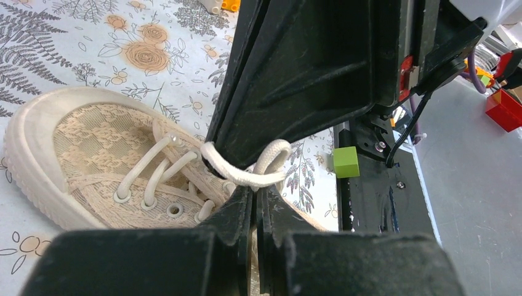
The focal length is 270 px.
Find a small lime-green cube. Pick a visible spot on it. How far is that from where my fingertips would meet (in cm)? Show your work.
Where the fingertips would meet: pixel (258, 184), depth ≈ 14.9 cm
Small lime-green cube: pixel (345, 154), depth ≈ 29.9 cm
Forward = object depth - fingertip depth = 29.9 - 14.9 = 15.0 cm
Right of the fingertips ≈ 9.6 cm
Down from the fingertips ≈ -1.5 cm
Distance = sqrt(forward^2 + right^2 + down^2) = sqrt(15.0^2 + 9.6^2 + (-1.5)^2) = 17.9 cm
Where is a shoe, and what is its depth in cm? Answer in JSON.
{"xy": [96, 153], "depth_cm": 16.8}
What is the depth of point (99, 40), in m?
0.265
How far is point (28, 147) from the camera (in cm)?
14.5
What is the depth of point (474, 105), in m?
0.594
